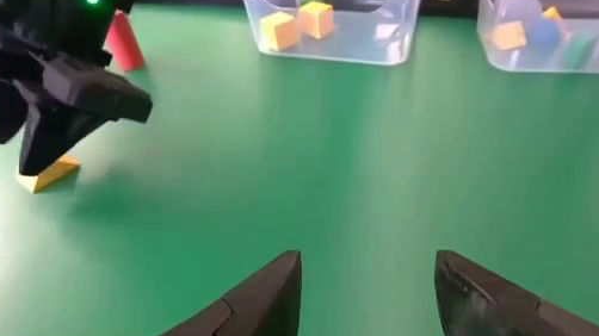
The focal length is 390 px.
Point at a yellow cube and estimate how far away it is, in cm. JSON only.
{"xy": [279, 31], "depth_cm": 42.1}
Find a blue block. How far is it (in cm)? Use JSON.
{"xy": [544, 33], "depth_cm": 37.2}
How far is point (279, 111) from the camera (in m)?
0.369
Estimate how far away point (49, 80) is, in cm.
22.6
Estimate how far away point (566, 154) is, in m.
0.314
